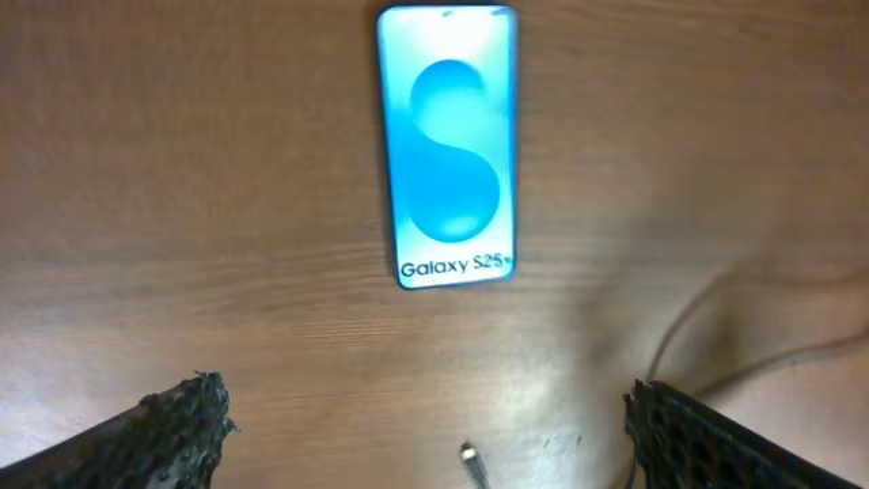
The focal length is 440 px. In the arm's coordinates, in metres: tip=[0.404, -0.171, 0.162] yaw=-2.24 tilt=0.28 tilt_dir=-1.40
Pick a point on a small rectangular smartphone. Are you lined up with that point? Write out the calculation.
Small rectangular smartphone: pixel (444, 42)
Going straight down, the gripper lands at: (376, 229)
Offset right in the image ≈ 0.038 m
Offset up in the image ≈ 0.104 m
Image right, in the arm's axes = (cos(yaw), sin(yaw)) = (cos(-2.24), sin(-2.24)) = (-0.620, -0.784)
Image up, in the arm's axes = (-sin(yaw), cos(yaw)) = (0.784, -0.620)
Move = offset right * image right + offset up * image up = 0.038 * (-0.620, -0.784) + 0.104 * (0.784, -0.620) = (0.058, -0.094) m
Goal = tip + move = (0.404, -0.171) + (0.058, -0.094) = (0.462, -0.265) m
Length of the move = sqrt(0.058^2 + (-0.094)^2) = 0.110 m
Lined up (within 0.02 m)? 0.110 >= 0.02, so no
